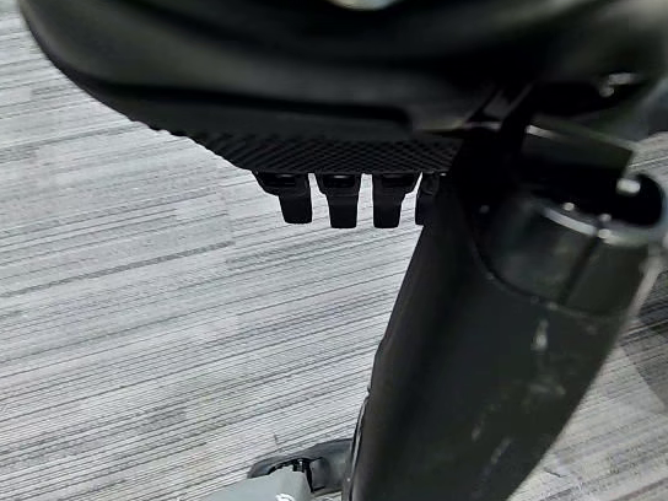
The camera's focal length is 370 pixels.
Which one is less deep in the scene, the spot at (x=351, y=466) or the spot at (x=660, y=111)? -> The spot at (x=660, y=111).
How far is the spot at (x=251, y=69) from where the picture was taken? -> 5.2 cm.
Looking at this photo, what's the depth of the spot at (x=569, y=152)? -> 4.7 cm.
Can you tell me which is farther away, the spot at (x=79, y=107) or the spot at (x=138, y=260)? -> The spot at (x=79, y=107).
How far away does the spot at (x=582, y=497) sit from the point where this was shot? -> 52.6 cm.
